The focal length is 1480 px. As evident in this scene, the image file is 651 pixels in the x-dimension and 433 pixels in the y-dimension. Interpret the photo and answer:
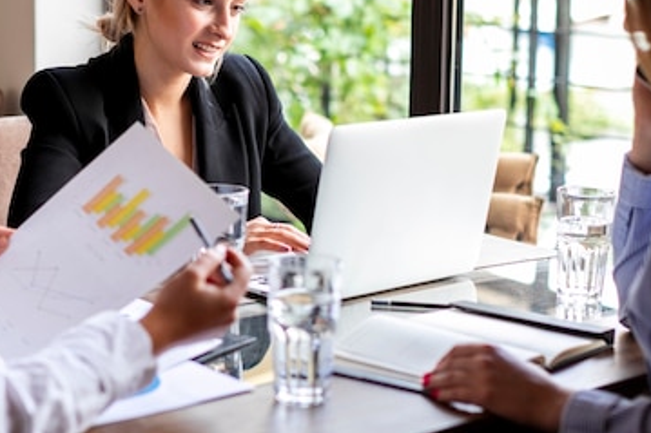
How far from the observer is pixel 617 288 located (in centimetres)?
184

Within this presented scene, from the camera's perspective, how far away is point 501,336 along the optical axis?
1752 millimetres

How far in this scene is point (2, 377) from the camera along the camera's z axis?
4.34 feet

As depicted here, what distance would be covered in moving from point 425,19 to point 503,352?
1346mm

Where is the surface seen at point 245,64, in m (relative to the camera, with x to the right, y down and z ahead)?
(-0.14, -0.27, 2.67)

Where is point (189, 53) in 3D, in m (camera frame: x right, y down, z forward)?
(-0.22, -0.27, 2.44)

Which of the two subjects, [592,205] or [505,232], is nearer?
[592,205]

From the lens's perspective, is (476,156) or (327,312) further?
(476,156)

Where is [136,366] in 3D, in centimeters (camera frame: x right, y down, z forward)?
(-18, 14, 139)

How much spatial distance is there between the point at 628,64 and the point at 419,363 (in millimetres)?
1170

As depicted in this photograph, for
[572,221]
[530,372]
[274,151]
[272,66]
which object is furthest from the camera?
[272,66]

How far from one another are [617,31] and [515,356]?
1.20 m

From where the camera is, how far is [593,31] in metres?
2.68

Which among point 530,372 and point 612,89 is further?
point 612,89

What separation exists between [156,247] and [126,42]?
3.29 feet

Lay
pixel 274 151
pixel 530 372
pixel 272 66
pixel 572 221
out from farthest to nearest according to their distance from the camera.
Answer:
pixel 272 66
pixel 274 151
pixel 572 221
pixel 530 372

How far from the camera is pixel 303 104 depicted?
350 cm

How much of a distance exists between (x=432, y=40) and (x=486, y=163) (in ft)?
2.54

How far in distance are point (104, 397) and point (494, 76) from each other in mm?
1599

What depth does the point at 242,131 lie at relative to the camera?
2567 mm

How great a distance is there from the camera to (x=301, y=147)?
8.79 ft

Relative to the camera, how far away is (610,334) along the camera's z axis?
5.77ft

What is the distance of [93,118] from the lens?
239 cm
